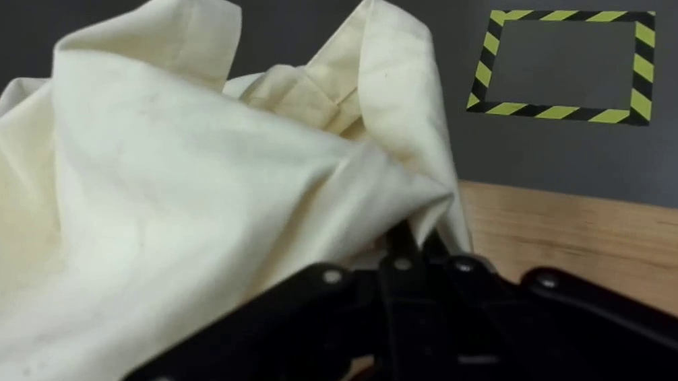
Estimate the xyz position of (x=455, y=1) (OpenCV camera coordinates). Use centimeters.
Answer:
(41.9, -68.1, 179.8)

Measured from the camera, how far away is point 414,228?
151 millimetres

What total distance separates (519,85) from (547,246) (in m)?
1.38

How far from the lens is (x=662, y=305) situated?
9.32 inches

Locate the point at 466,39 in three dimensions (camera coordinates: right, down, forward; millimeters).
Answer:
(429, -510, 1684)

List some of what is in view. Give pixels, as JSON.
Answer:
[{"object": "cream cloth bag", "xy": [155, 168]}]

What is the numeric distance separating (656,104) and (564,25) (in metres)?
0.40

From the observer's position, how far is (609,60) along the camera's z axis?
149.3 cm

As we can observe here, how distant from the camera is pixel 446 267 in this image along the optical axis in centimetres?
12.8

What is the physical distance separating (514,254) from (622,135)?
1.29 metres

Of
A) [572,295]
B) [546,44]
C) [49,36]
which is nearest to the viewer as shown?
[572,295]

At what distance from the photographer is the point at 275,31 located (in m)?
1.93

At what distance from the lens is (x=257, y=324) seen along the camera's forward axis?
9.9 cm

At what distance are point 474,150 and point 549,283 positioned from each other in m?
1.38

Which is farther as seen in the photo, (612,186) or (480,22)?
(480,22)

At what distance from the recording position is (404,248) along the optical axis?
139mm

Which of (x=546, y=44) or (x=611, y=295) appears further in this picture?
(x=546, y=44)

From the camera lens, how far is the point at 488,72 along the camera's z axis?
1.58m
